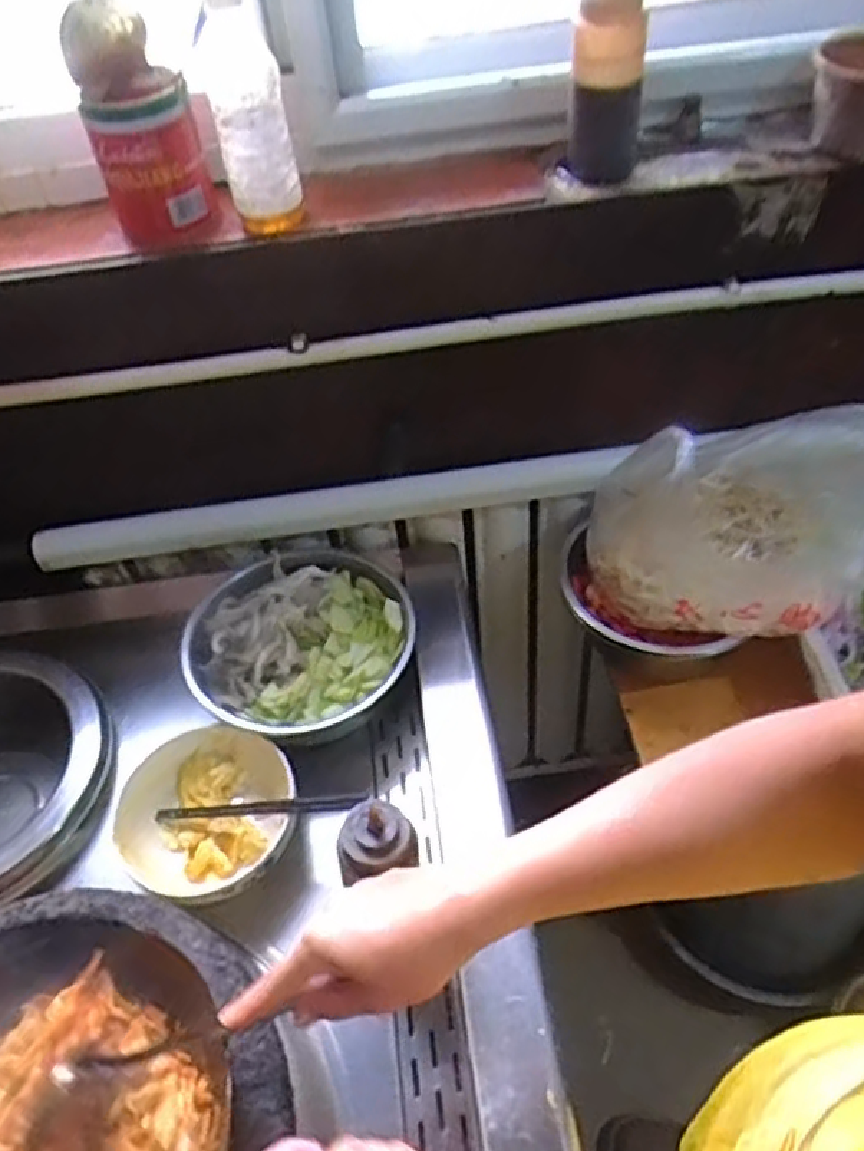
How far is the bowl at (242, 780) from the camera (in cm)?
81.7
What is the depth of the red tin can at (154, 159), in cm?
77.5
